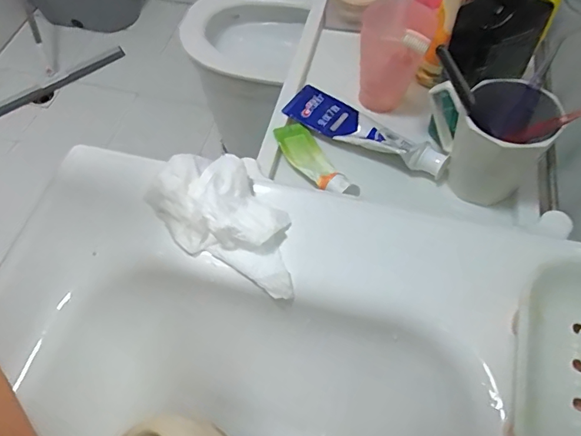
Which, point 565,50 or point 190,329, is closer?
point 190,329

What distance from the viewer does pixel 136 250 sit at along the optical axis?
0.369 meters

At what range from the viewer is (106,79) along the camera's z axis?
169.2 centimetres

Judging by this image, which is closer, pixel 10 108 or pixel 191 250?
pixel 191 250

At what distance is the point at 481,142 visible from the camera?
43.2 centimetres

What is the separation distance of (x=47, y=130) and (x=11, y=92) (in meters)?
0.163

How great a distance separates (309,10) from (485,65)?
826mm

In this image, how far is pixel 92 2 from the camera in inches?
66.34

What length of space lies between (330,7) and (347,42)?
0.182 feet

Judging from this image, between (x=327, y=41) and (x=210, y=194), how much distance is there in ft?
1.519

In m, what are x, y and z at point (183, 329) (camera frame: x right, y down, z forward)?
(-0.089, 0.092, 0.385)

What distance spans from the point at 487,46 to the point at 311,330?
30.4cm

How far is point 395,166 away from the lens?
522mm

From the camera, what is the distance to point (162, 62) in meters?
1.731

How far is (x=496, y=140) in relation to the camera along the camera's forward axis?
41.3 centimetres

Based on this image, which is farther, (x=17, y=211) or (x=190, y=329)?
(x=17, y=211)

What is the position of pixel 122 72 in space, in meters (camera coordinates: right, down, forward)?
(-0.622, -0.539, 1.708)

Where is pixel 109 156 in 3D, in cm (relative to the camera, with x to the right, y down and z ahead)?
(-15.4, -5.2, 39.2)

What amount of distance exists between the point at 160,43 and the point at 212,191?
1584 millimetres

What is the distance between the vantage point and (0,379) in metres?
0.262

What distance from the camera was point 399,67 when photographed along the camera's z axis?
0.530 metres

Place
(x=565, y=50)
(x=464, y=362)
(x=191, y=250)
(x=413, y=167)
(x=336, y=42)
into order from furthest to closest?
1. (x=336, y=42)
2. (x=413, y=167)
3. (x=565, y=50)
4. (x=191, y=250)
5. (x=464, y=362)

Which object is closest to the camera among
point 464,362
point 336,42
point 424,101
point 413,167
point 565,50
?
point 464,362
